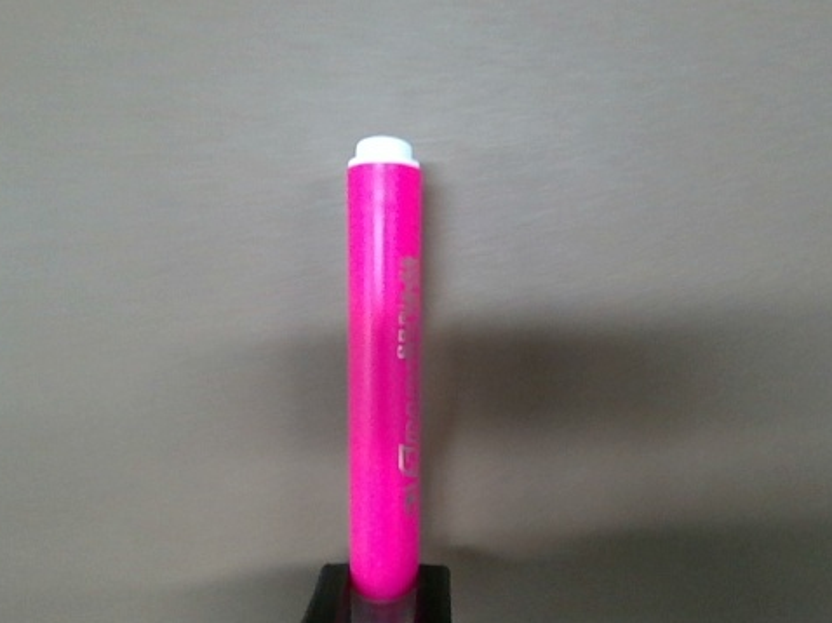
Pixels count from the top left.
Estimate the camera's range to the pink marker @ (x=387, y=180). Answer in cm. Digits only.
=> 12.7
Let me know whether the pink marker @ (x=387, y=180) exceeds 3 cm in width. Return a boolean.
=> false
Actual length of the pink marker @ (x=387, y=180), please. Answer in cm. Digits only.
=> 9.3
